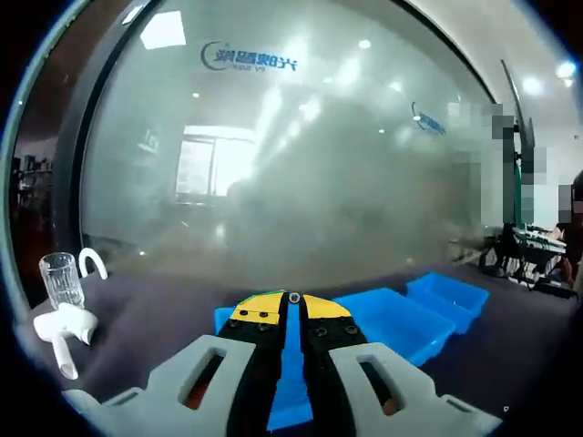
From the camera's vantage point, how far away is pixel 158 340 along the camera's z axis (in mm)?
162

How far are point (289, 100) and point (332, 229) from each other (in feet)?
1.02

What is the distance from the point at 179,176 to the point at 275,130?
0.22 metres

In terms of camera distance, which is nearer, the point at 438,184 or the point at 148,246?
the point at 148,246

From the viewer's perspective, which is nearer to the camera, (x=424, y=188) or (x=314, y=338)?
(x=314, y=338)

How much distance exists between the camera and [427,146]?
1.759 feet

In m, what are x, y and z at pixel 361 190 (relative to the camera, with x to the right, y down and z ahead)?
(0.157, -0.048, 0.454)

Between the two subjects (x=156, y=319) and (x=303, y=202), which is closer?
(x=156, y=319)

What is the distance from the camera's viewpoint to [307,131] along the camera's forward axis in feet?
1.31

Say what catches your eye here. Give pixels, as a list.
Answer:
- clear glass cup (62, 278)
- frosted glass wall (301, 164)

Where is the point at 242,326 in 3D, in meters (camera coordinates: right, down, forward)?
(-0.023, 0.049, 0.069)

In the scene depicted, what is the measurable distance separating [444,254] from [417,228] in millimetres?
281

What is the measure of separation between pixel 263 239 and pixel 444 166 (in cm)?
70.7

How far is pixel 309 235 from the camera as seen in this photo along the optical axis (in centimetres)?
42.2

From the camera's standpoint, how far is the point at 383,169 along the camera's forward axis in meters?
0.47

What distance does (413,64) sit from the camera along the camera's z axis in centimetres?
51.0

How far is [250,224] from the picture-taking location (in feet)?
1.25

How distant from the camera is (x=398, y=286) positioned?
1.377ft
